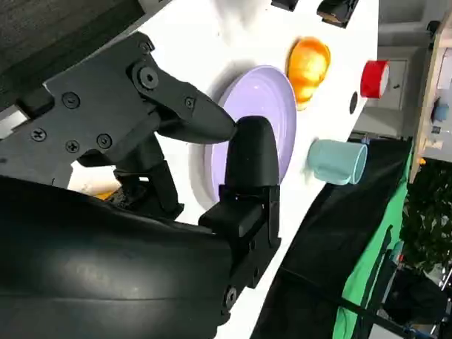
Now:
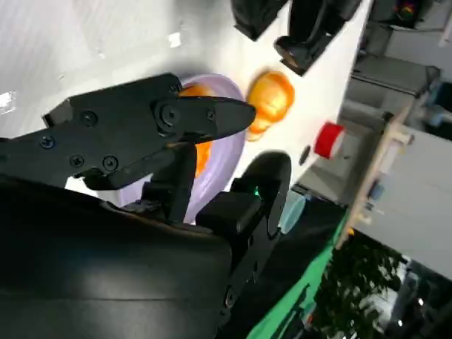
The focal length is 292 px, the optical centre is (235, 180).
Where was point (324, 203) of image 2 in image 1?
[384, 142]
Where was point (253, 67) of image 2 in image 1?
[286, 43]
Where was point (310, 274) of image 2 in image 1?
[390, 215]
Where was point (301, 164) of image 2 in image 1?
[352, 112]
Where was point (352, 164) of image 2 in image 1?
[404, 91]
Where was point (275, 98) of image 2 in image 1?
[313, 63]
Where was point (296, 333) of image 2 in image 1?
[390, 274]
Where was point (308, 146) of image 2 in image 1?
[355, 92]
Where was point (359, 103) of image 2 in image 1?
[398, 23]
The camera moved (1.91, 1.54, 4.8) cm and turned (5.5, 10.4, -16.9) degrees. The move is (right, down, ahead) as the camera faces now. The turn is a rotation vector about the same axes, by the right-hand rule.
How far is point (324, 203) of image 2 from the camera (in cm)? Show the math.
Match in image 1: (384, 142)
Lens distortion: small
Without the rotation = (384, 142) rotated by (-5.5, -10.4, 16.9) degrees = (323, 206)
Disparity in y = 206 - 203 = 3 px, too small to triangulate
Depth by eye ≈ 124.1 cm
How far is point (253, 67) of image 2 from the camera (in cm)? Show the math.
Match in image 1: (286, 43)
Lens distortion: small
Without the rotation = (286, 43) rotated by (-5.5, -10.4, 16.9) degrees = (264, 90)
Disparity in y = 90 - 67 = 23 px
Pixels from centre = 90 - 180 = -90 px
Depth = (focal length * move down - pixels from centre * move ahead) / disparity = (292 * 1.54 - (-90) * 4.8) / 23 = (449.68 - (-432)) / 23 = 881.68 / 23 = 38.3 cm
